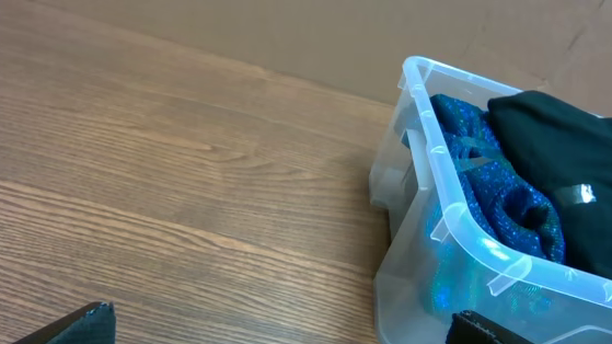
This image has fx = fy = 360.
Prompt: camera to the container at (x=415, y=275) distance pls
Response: 21.9 cm

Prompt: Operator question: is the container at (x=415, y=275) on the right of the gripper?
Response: yes

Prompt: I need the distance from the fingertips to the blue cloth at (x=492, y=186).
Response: 19.0 cm

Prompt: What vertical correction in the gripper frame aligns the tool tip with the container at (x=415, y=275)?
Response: down by 6.7 cm

